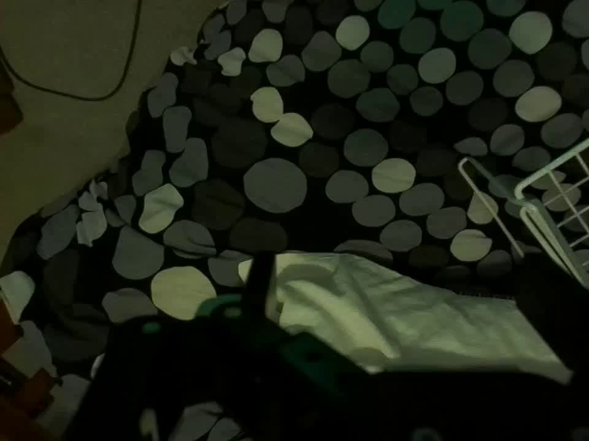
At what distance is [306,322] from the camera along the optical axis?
52.8 centimetres

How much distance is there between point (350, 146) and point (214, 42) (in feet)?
0.942

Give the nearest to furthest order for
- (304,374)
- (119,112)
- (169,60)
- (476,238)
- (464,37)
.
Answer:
(304,374) → (464,37) → (476,238) → (169,60) → (119,112)

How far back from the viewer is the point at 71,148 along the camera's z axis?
1.454 m

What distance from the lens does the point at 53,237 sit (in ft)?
2.756

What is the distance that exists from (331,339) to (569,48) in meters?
0.418

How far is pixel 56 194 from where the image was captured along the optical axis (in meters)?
1.531

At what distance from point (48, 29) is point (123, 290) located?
100.9 cm

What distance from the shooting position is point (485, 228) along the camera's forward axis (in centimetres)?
60.9

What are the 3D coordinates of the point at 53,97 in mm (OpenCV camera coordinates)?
(-731, -374, 1401)

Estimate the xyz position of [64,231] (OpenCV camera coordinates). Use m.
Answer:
(-0.415, 0.020, 0.830)

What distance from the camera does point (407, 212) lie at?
60.0 centimetres

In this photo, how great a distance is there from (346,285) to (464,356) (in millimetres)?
155

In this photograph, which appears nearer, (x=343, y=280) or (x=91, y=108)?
(x=343, y=280)

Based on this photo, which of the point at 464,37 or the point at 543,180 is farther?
the point at 543,180

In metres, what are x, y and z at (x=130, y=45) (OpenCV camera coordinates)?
(-0.463, -0.500, 1.303)

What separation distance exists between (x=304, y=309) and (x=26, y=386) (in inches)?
21.67

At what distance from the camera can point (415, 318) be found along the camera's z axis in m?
0.508

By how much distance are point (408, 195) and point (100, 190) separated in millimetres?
558

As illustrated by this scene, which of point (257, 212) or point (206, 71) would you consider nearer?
point (257, 212)

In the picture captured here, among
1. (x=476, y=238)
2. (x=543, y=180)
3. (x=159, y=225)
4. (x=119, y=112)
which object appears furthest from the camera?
(x=119, y=112)

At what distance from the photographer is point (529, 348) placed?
1.500 feet

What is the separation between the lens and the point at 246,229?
0.640m
